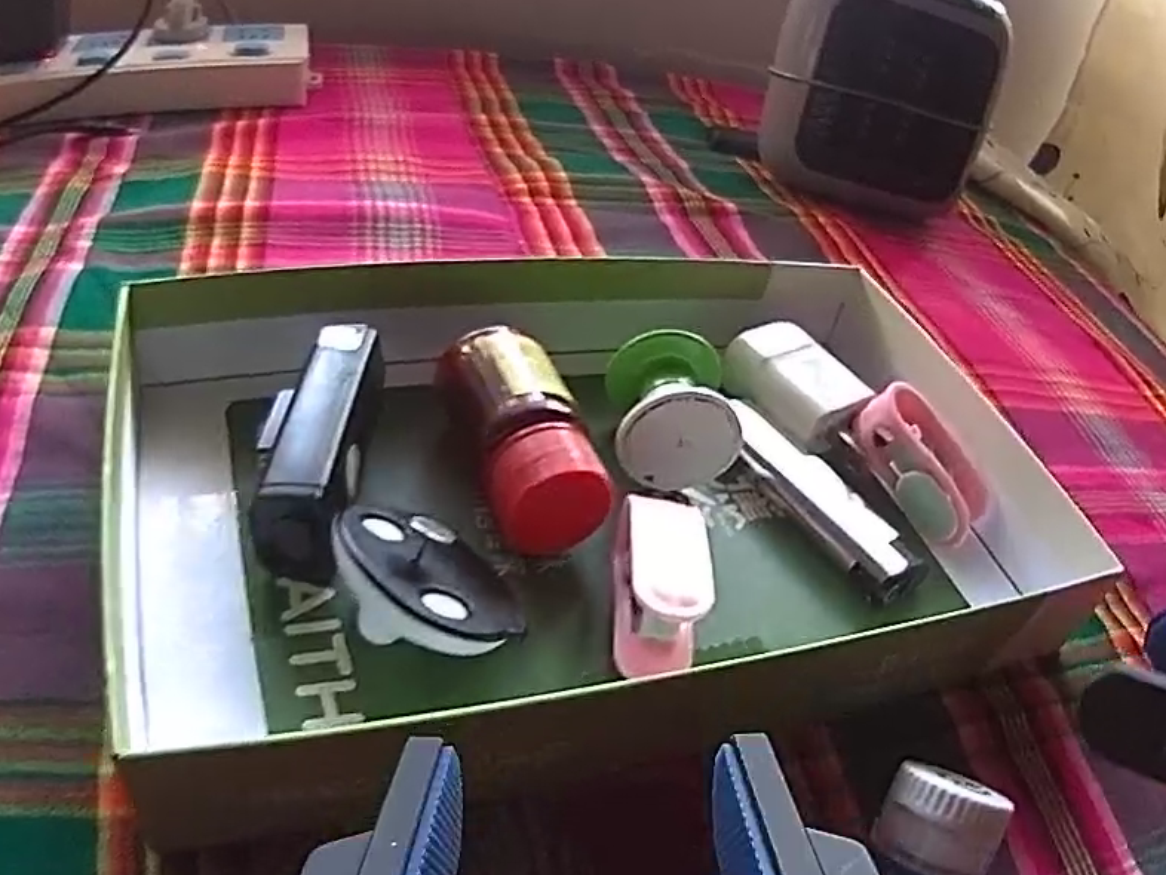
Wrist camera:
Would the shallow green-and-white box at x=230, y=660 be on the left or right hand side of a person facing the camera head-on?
right
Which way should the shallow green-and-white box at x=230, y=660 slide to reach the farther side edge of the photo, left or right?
right
